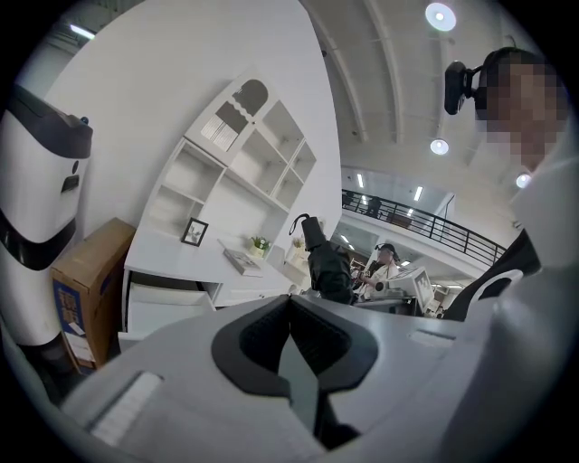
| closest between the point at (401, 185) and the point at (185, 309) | the point at (185, 309) |
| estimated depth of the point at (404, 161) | 4.18 m |
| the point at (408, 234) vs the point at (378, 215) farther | the point at (378, 215) |
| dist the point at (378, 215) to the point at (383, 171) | 1.96 m |
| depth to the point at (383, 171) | 4.68 m |
